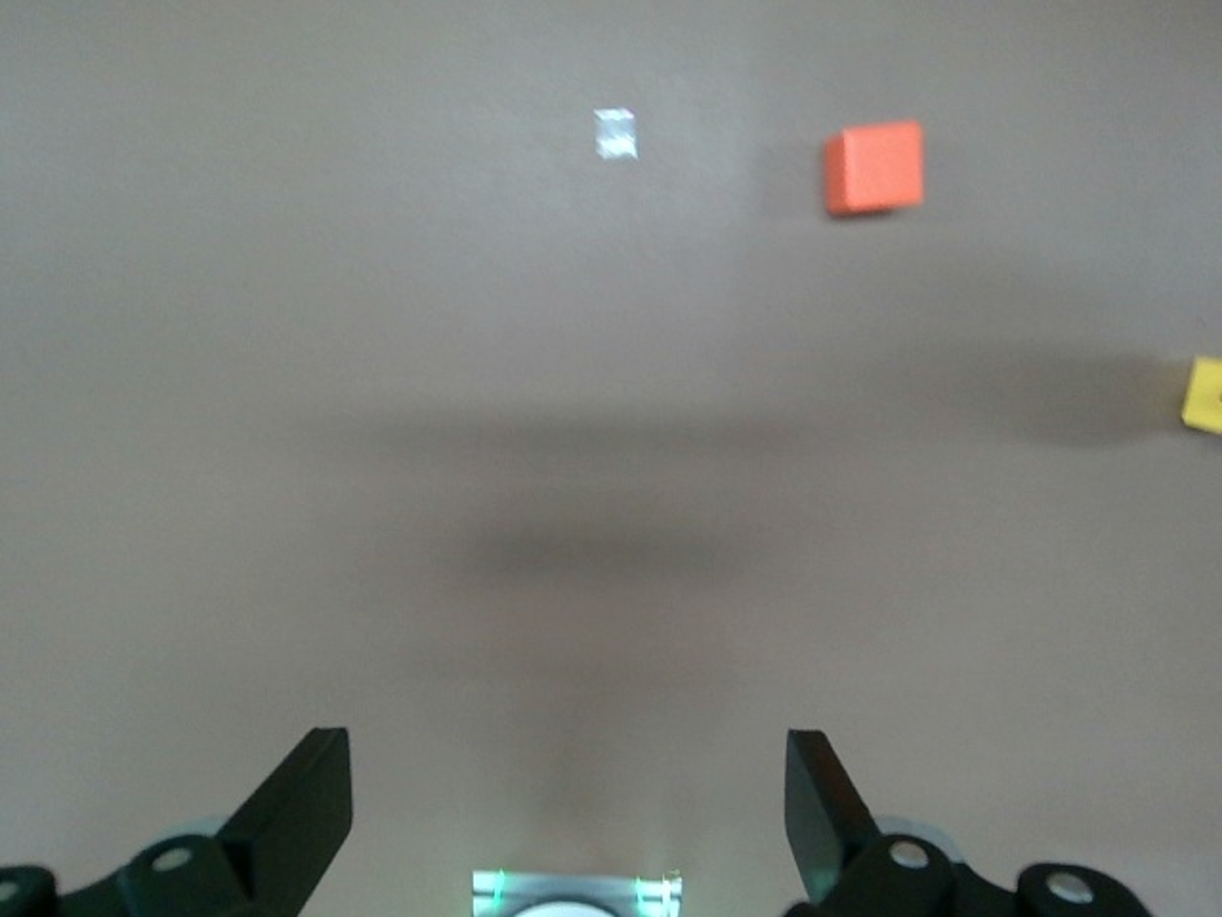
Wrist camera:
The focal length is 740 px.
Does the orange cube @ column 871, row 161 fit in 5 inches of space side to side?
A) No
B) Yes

B

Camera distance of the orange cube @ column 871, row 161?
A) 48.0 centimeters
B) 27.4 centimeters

A

